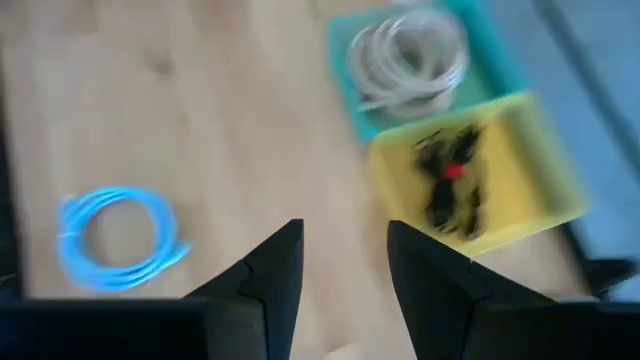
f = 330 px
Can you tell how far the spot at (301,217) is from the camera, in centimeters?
45.4 cm

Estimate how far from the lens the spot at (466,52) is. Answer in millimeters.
554 mm

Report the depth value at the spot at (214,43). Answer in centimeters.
51.0 cm

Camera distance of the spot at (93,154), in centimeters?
44.9 cm

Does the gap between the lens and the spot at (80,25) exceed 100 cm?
nope

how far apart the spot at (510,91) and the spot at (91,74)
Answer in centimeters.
64.3 cm

